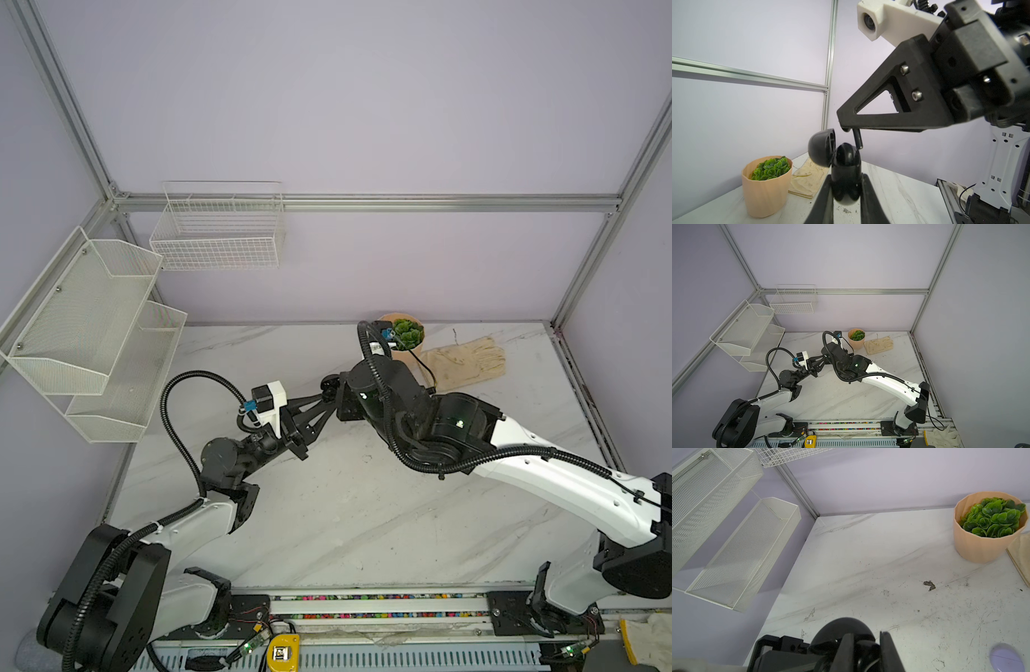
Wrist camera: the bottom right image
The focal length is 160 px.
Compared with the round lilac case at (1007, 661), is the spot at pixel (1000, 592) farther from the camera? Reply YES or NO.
YES

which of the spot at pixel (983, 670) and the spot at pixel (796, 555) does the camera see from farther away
Between the spot at pixel (983, 670) and the spot at pixel (796, 555), the one lying at greater depth is the spot at pixel (796, 555).

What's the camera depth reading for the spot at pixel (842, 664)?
Along the camera's viewing axis, the spot at pixel (842, 664) is 7.2 cm out.

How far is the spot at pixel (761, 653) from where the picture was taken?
In camera coordinates, the spot at pixel (761, 653) has a depth of 17.9 cm.

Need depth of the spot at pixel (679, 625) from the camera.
From the viewpoint of this photo, the spot at pixel (679, 625) is 45.1 cm away.

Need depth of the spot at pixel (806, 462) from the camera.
The photo places the spot at pixel (806, 462) at a depth of 60.5 cm.

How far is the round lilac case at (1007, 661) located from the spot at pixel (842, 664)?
A straight line from the round lilac case at (1007, 661) to the spot at pixel (842, 664) would be 38.4 cm long.

